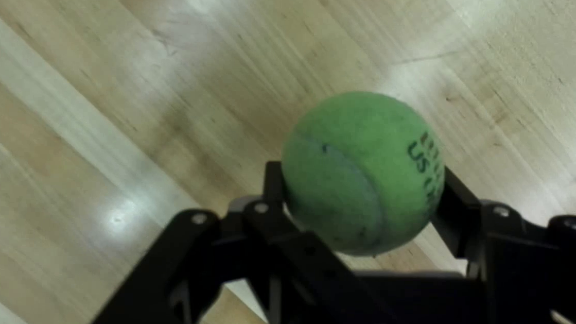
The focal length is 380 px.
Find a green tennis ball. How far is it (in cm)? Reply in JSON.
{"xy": [361, 170], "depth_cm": 12.1}
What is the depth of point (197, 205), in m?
0.230
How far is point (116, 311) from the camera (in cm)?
7.9
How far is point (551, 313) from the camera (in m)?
0.074
